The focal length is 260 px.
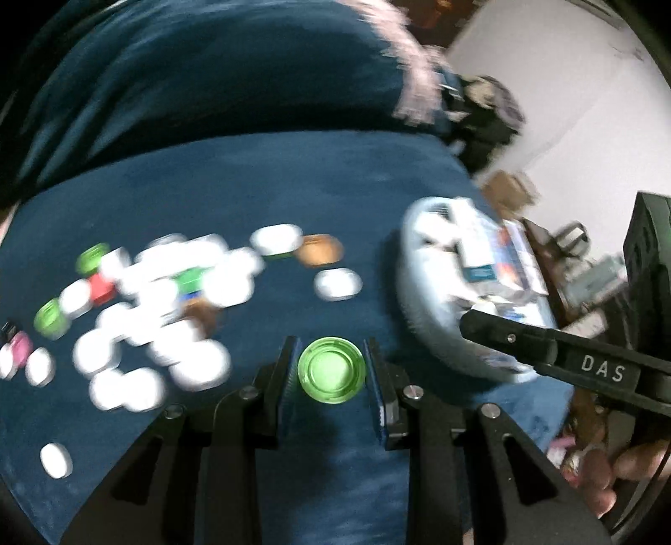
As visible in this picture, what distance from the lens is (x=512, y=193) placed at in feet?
4.085

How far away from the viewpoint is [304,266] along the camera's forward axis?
0.270 m

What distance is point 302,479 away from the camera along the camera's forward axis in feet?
0.518

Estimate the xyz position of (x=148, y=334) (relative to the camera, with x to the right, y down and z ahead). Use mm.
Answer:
(-152, 46, 167)

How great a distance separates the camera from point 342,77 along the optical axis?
358 millimetres

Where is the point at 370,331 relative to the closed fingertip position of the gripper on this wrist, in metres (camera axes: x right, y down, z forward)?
(0.036, 0.019, 0.126)

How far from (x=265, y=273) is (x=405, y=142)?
0.533 meters

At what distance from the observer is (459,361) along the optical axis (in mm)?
229

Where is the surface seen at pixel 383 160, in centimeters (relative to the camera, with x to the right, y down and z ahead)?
(10.0, -23.7, 47.6)

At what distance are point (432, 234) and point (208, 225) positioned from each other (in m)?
0.241

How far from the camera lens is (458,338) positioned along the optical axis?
0.670 ft

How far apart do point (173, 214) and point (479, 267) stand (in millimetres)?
340

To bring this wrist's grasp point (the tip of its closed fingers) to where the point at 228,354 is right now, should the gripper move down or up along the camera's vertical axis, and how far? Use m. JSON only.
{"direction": "down", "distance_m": 0.029}

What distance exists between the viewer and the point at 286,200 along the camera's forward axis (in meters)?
0.318

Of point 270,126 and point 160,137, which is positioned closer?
point 160,137

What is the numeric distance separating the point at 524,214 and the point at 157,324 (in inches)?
75.71

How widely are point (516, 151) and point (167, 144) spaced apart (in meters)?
1.956

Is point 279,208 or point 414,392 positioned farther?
point 279,208

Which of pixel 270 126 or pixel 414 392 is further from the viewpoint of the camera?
pixel 270 126

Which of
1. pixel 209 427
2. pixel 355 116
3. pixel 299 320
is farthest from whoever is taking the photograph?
pixel 355 116

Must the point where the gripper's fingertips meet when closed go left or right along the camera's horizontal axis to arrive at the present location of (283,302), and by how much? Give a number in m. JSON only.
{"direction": "left", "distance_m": 0.048}

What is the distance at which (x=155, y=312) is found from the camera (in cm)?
17.5

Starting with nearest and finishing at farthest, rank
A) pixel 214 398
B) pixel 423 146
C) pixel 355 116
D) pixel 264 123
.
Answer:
pixel 214 398 < pixel 264 123 < pixel 355 116 < pixel 423 146

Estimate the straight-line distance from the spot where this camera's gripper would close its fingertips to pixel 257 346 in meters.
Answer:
0.105

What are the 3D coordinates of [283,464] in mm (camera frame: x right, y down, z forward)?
(-40, 146, 161)

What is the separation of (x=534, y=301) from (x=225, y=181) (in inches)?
18.04

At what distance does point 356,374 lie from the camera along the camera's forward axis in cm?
11.1
